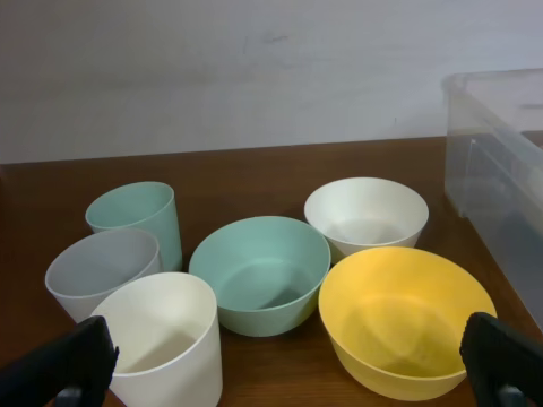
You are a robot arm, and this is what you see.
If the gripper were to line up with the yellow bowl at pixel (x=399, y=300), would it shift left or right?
right
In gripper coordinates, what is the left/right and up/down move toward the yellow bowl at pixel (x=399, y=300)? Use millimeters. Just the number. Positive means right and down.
[93, 140]
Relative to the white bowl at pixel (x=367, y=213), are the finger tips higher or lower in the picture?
lower
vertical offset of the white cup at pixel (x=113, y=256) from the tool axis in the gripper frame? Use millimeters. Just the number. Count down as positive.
97
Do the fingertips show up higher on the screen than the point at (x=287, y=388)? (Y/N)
Y
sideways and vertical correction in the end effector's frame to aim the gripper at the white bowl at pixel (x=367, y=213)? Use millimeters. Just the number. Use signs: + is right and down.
[85, 120]
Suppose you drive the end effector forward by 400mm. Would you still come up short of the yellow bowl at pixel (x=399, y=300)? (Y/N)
N
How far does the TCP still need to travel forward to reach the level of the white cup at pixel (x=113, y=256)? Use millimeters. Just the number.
178
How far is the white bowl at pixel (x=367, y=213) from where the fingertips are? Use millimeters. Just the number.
334
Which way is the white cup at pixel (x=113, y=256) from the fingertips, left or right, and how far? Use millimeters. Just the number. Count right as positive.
-145
